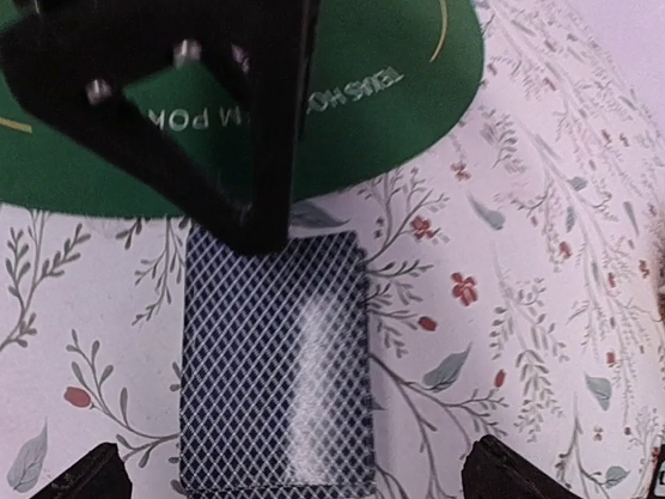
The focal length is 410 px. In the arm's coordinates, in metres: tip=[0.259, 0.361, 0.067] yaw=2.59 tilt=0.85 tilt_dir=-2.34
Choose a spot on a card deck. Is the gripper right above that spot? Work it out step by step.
Card deck: pixel (272, 364)
Spot straight below the gripper: (279, 459)
Gap right in the picture ≈ -0.003 m
Gap up in the picture ≈ 0.030 m
Picture right, in the arm's axes = (cos(yaw), sin(yaw)) = (cos(2.59), sin(2.59)) = (-0.852, 0.524)
Picture up, in the arm's axes = (-sin(yaw), cos(yaw)) = (-0.524, -0.852)
Move = gap right × picture right + gap up × picture up = -0.003 × (-0.852, 0.524) + 0.030 × (-0.524, -0.852) = (-0.013, -0.027) m
Target = tip + move = (0.259, 0.361) + (-0.013, -0.027) = (0.246, 0.334) m
Length of the move = √((-0.013)² + (-0.027)²) = 0.030 m
Lined up (within 0.02 m)? 0.030 ≥ 0.02, so no
